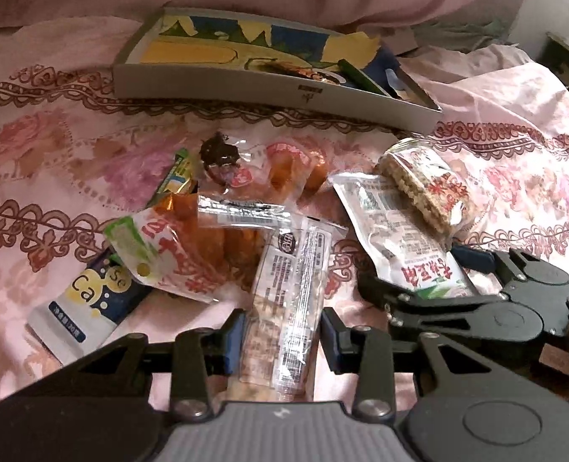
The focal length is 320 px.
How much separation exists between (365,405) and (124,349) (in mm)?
72

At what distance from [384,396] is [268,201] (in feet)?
0.49

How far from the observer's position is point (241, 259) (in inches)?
7.13

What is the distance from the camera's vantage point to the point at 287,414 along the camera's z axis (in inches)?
2.28

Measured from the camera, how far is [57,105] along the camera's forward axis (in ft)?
0.76

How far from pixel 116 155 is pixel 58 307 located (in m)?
0.14

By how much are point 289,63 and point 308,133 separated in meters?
0.14

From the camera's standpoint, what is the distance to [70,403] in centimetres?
5.1

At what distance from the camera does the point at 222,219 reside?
0.572 ft

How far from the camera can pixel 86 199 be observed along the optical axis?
19.7cm

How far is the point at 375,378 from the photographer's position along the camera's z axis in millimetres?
71

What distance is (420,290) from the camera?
20.7 centimetres

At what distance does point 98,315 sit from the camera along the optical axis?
147 mm

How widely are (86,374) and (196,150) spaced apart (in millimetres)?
212

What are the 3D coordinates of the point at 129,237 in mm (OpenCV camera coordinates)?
(-88, 3, 162)

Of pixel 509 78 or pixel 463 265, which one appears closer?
pixel 463 265

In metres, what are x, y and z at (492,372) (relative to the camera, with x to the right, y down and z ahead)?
(0.056, 0.037, 0.064)

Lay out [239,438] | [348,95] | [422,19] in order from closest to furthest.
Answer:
[239,438], [348,95], [422,19]

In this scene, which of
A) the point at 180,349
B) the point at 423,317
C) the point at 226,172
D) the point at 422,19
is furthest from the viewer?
the point at 422,19

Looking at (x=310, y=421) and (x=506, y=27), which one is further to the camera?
(x=506, y=27)

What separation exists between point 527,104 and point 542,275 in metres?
0.45

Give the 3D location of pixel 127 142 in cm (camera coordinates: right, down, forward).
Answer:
(-13.8, -7.9, 24.4)

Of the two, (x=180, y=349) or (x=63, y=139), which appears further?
(x=63, y=139)
